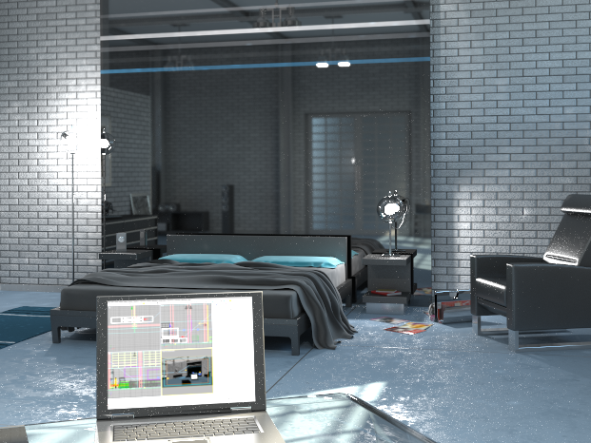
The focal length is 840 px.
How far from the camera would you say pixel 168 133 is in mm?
8559

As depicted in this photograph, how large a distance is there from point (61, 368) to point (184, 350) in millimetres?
3933

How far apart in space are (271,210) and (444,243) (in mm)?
1708

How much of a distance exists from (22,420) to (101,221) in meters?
4.53

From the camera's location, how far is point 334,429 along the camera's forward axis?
1.89 meters

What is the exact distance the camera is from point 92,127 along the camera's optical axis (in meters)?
8.91

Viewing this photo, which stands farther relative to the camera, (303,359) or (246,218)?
(246,218)

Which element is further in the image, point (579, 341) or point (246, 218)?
point (246, 218)

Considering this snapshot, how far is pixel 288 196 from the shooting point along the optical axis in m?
8.31

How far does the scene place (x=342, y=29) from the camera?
8.09m

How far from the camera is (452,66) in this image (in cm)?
802

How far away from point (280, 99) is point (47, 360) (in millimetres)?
3621

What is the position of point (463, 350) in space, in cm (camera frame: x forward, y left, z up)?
(614, -120, -92)

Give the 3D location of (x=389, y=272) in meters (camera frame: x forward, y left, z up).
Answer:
(7.96, -0.88, -0.47)

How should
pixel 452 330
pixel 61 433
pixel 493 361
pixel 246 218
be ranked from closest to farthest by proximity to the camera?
pixel 61 433
pixel 493 361
pixel 452 330
pixel 246 218

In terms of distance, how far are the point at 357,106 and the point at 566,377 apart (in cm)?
362

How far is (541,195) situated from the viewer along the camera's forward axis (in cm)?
790

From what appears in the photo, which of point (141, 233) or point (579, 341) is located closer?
point (579, 341)

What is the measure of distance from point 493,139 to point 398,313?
1881mm

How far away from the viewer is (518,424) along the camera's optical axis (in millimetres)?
4368

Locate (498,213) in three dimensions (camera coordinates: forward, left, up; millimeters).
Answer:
(8003, -1905, 80)

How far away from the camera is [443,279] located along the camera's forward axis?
8158 mm

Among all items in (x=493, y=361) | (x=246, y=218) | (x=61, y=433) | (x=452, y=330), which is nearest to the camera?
(x=61, y=433)
